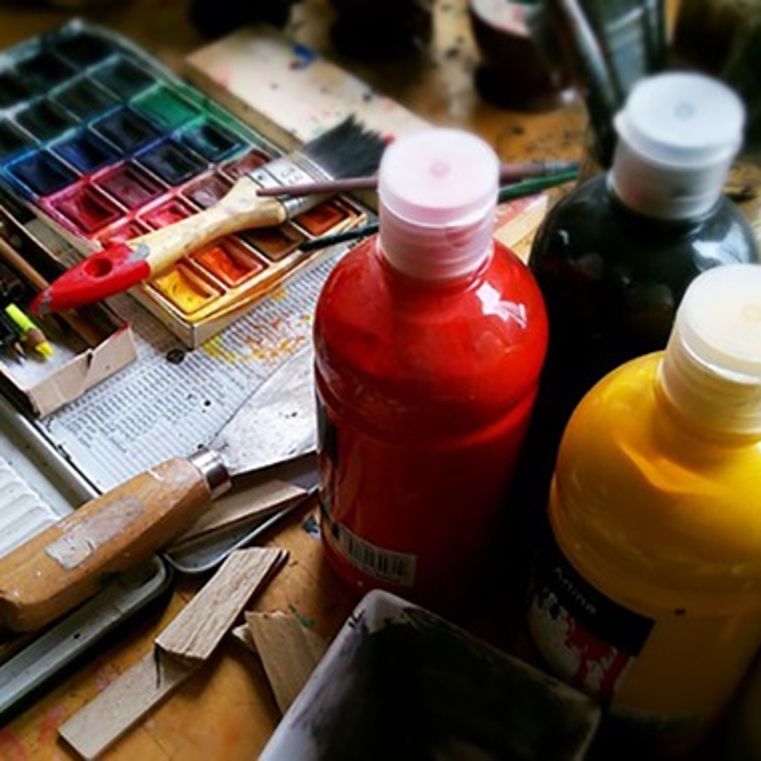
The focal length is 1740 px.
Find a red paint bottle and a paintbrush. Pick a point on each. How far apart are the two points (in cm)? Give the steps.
Red paint bottle: at (425, 375), depth ≈ 54.0 cm
Paintbrush: at (221, 217), depth ≈ 70.9 cm
Gap in the image plane ≈ 9.5 cm
Depth gap = 70.9 - 54.0 = 16.9 cm
Total distance = sqrt(gap in the image plane^2 + depth gap^2) = sqrt(9.5^2 + 16.9^2) = 19.4 cm
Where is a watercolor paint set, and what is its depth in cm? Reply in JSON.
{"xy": [127, 165], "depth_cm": 74.9}
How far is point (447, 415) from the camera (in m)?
0.547
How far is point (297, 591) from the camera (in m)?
0.640
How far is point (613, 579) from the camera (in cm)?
53.5
